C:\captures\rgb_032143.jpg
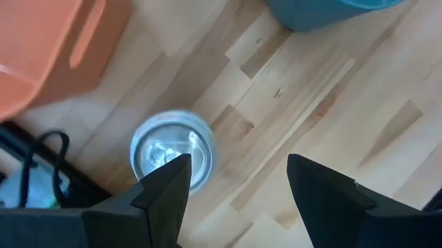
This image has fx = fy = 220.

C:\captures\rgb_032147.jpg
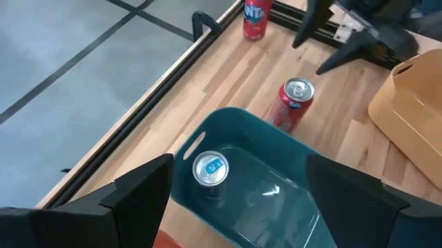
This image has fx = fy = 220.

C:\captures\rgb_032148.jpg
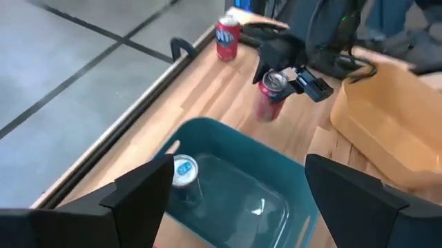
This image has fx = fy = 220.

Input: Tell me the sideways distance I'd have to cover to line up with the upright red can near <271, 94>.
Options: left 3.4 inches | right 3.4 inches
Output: right 3.4 inches
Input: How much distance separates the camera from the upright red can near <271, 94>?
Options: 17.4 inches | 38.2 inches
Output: 17.4 inches
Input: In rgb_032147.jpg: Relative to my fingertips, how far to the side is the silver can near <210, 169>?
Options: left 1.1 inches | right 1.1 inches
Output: left 1.1 inches
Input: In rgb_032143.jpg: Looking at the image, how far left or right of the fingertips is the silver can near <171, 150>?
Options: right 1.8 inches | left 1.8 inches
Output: left 1.8 inches
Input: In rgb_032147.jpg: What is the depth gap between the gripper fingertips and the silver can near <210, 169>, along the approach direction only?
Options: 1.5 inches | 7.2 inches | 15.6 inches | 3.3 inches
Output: 7.2 inches
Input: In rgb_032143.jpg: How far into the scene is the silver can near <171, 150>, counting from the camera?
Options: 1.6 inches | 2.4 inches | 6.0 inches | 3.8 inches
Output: 6.0 inches
